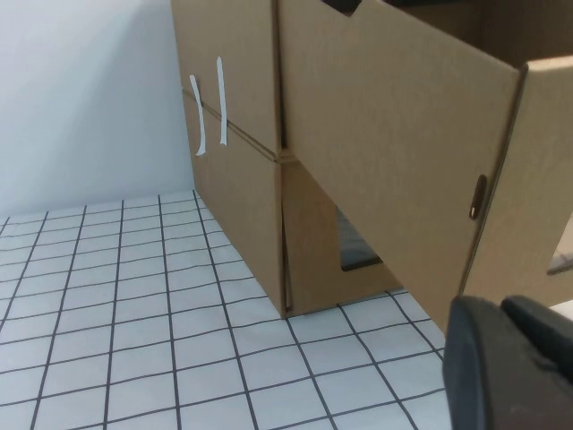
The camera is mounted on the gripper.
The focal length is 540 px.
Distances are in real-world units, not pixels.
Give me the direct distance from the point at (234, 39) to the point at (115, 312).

approx. 25.6 centimetres

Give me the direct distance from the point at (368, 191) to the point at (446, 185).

approx. 7.0 centimetres

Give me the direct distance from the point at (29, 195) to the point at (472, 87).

approx. 63.4 centimetres

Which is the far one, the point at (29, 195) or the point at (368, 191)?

the point at (29, 195)

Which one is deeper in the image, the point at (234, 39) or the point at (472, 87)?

the point at (234, 39)

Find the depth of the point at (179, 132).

approx. 71.0 centimetres

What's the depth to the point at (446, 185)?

approx. 22.4 centimetres

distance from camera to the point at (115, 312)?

approx. 48.5 centimetres

